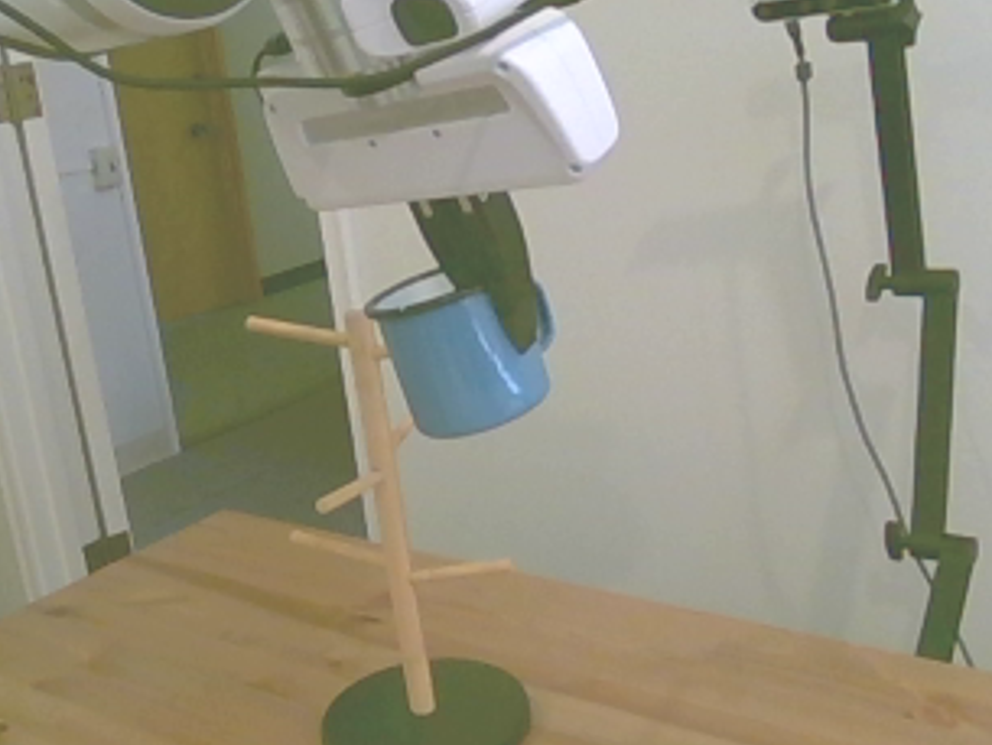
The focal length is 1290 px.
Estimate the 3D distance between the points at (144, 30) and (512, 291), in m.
0.23
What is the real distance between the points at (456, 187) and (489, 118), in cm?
5.8
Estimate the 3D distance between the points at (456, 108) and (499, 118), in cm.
2.5
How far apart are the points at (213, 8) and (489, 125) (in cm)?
14.0
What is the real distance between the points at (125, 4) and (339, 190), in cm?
19.2
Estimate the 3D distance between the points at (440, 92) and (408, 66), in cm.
1.9
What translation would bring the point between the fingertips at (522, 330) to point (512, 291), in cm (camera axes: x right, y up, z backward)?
-0.7, 1.9, 2.6
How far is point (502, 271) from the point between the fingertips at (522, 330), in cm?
4.7
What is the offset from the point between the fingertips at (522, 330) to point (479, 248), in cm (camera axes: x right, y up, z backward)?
-2.4, 4.0, 3.5
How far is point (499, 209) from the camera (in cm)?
64.8
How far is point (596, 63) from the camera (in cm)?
58.0
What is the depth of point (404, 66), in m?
0.60
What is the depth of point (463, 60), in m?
0.57
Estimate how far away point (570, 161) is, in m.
0.58
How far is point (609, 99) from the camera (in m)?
0.58
